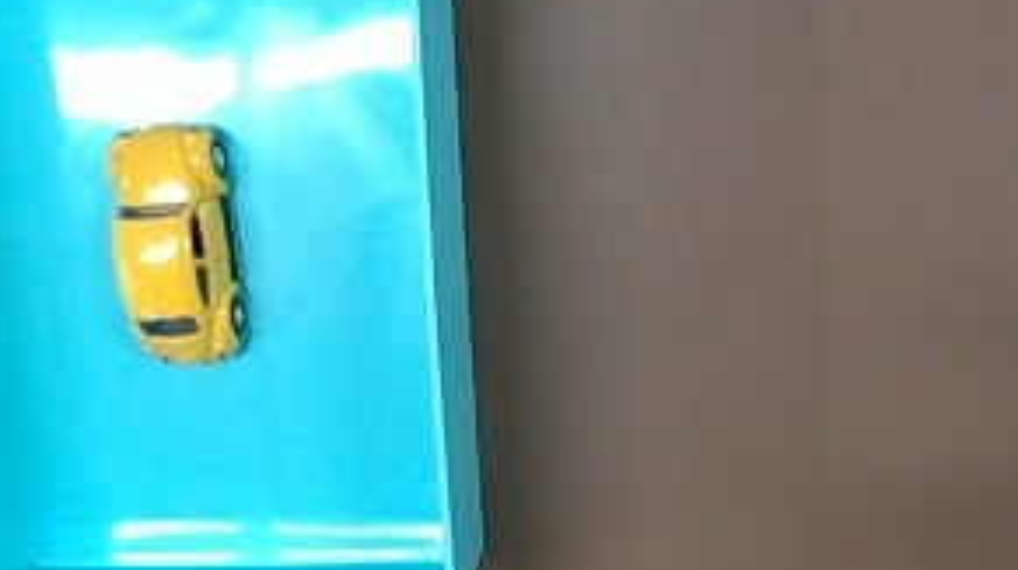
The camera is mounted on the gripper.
Hey, how wide's the car?
(1) 8 cm
(2) 5 cm
(2)
What depth does the camera see the bin at?
(1) 93 cm
(2) 53 cm
(3) 17 cm
(4) 30 cm
(2)
